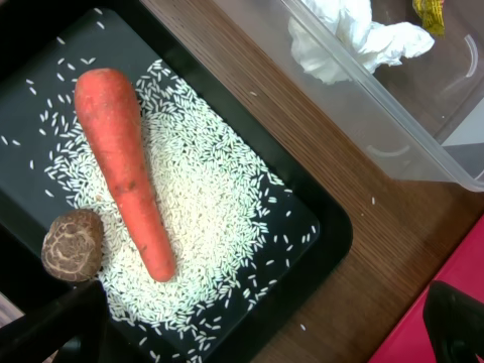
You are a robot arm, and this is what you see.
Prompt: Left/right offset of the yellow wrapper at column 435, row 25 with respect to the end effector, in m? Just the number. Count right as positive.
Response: +0.133

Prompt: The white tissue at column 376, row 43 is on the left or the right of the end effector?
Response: right

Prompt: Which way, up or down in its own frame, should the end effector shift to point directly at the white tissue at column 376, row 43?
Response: up

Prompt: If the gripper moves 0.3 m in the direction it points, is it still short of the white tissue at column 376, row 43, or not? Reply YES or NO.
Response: NO

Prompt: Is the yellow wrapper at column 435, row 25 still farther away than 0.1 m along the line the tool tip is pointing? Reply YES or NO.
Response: YES

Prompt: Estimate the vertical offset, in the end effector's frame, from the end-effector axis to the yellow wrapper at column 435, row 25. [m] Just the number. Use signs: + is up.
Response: +0.071

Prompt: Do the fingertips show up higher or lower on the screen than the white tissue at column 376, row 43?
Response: lower

